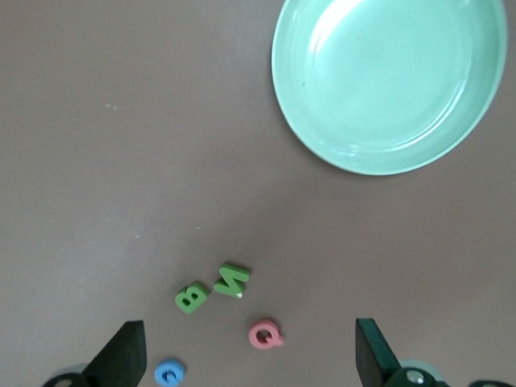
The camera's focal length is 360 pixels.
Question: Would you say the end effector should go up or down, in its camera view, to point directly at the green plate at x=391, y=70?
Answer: up

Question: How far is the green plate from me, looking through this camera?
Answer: 32.5 cm

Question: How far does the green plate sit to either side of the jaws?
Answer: 12.0 cm right

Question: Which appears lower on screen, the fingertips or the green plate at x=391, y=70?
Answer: the fingertips

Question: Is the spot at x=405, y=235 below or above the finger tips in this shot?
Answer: above

